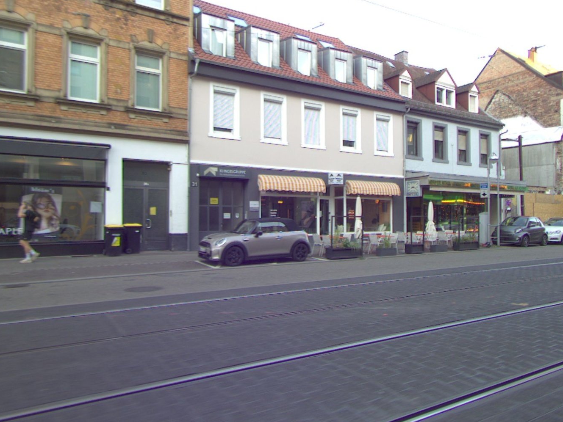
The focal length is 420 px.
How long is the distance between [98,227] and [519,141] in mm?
33579

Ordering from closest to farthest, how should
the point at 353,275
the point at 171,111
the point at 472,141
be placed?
the point at 353,275 < the point at 171,111 < the point at 472,141

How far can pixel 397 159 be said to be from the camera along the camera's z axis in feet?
75.5

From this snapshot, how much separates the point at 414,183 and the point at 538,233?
23.2 ft

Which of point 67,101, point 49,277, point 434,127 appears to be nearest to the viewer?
point 49,277

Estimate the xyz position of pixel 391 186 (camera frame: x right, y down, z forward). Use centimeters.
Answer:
(575, -126, 2202)

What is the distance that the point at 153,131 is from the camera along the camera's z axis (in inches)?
613

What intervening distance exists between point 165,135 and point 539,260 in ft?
43.1

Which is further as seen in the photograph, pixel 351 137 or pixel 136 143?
pixel 351 137

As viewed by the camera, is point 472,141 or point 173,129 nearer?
point 173,129

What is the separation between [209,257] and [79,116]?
662 cm

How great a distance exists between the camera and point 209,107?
17.0 m

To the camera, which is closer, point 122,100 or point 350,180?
point 122,100

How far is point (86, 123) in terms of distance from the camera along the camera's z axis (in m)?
14.2

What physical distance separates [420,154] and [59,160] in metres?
18.5

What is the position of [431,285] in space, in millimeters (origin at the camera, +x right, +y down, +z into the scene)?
(2823, 1363, 8006)

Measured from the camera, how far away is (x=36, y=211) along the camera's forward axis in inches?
496

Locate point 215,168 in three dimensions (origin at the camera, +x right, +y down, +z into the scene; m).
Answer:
(-2.69, -1.67, 16.97)

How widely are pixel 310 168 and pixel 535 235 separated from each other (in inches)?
501

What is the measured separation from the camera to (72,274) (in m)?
10.3

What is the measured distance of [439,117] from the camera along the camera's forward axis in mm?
25031

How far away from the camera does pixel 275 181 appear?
18107 mm

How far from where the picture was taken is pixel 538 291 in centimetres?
749
